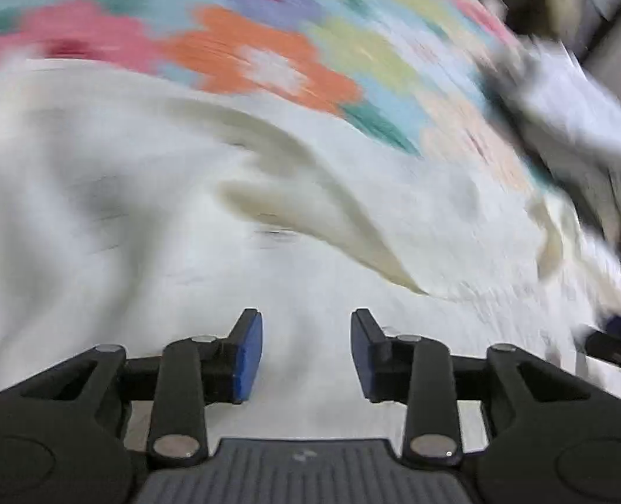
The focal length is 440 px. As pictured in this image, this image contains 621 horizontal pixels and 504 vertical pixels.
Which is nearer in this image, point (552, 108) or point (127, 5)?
point (127, 5)

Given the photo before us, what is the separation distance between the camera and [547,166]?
49.8 centimetres

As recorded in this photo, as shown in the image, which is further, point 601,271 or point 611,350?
point 601,271

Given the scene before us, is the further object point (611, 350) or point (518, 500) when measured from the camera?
point (611, 350)

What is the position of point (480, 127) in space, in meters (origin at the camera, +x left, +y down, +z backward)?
(-0.208, -0.151, -0.491)

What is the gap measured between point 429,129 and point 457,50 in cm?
27.0

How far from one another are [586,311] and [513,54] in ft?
1.268

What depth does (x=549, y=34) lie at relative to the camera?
127.3 centimetres

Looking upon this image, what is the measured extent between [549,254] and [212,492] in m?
0.416

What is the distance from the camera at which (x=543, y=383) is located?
0.081m

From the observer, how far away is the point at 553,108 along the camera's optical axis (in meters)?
0.472

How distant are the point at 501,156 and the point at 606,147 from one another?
0.139 m

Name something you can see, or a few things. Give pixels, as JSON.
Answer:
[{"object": "rumpled white garment", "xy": [111, 219]}]

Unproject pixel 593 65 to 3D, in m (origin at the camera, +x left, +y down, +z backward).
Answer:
(-1.603, -1.031, -1.912)

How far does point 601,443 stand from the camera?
5.8 centimetres

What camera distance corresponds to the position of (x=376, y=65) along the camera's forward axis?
469 millimetres

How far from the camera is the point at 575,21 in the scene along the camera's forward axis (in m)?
1.215

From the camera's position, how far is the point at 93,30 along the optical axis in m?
0.323
